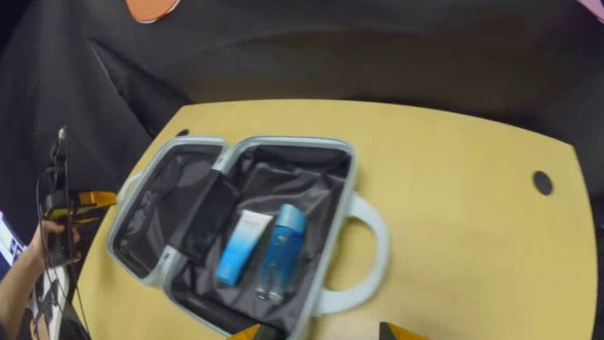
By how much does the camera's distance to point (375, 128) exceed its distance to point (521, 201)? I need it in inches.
Approx. 7.0 inches
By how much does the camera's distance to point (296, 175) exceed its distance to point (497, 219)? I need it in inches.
Approx. 4.9 inches
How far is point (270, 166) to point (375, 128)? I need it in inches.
Approx. 8.3 inches
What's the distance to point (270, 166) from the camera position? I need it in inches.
Approx. 20.7 inches
